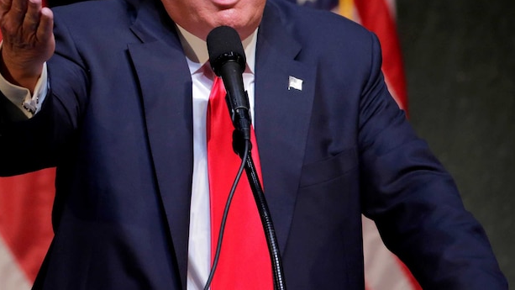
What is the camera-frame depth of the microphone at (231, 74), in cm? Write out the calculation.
Edges: (219, 26), (247, 140)
Real size across the view ≈ 14.0 cm
Size in the image = √((247 − 219)² + (140 − 26)²) = 117 px
Focal length ≈ 6920 px
Distance = focal length × real size ÷ size in the image = 6920 × 14.0 ÷ 117 = 828.0 cm
